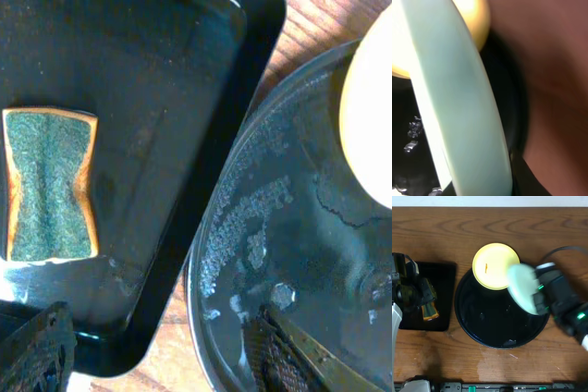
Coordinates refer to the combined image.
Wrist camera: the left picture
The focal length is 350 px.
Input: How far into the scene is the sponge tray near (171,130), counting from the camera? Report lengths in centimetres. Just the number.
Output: 24.5
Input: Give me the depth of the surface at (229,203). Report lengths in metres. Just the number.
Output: 0.266
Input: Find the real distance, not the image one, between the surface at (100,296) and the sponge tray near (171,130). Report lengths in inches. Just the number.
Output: 5.0
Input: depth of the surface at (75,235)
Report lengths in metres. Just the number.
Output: 0.206
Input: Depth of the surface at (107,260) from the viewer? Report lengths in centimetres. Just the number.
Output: 24.2
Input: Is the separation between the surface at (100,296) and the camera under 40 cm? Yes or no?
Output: Yes
